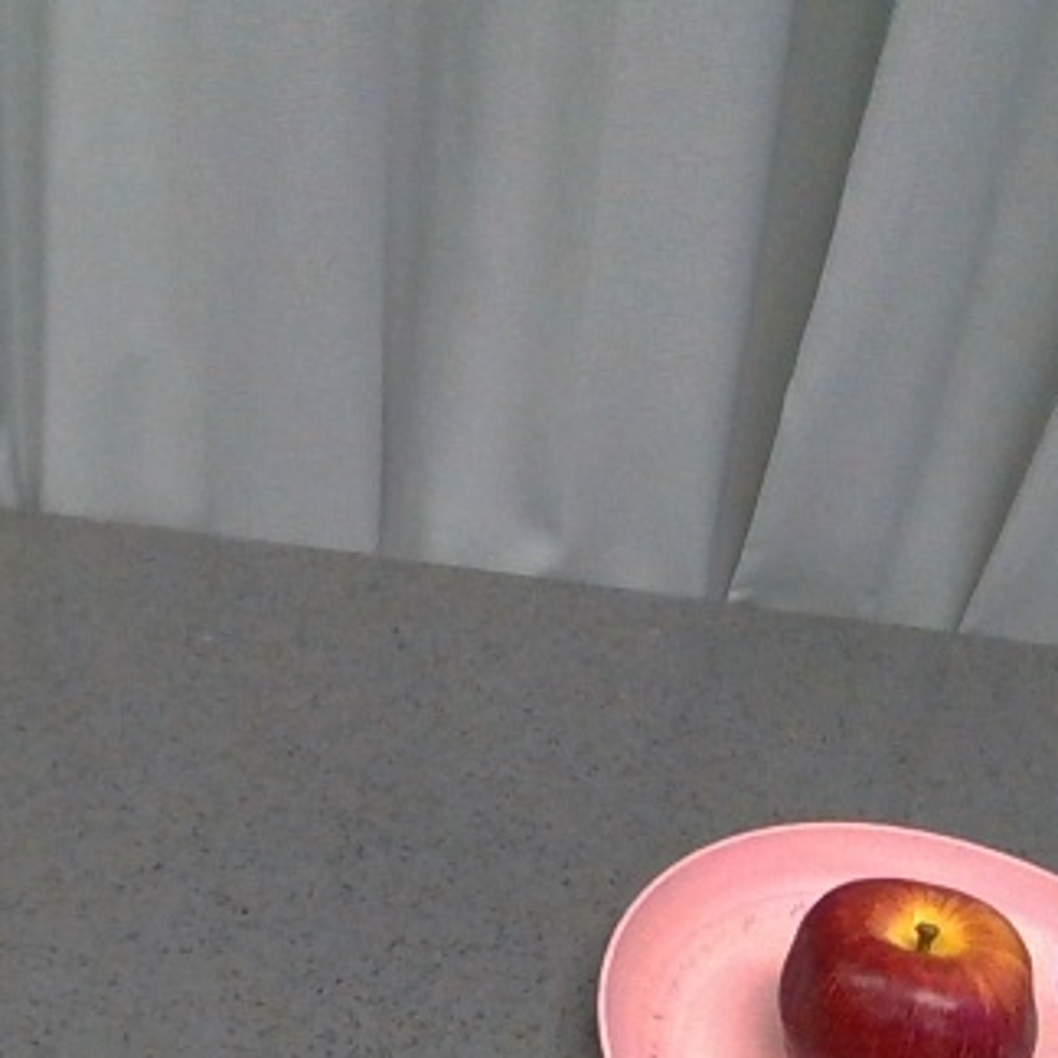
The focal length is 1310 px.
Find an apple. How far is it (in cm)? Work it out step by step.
Location: (902, 991)
Opposite edges: (782, 1015), (1033, 1015)
Size in pixels = 1033 - 782 = 251 px
Actual size ≈ 7.3 cm
Distance = focal length × actual size / size in pixels = 1310 × 7.3 / 251 = 38.1 cm
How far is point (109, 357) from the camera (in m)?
0.730
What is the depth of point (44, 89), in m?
0.651
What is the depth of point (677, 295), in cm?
64.4
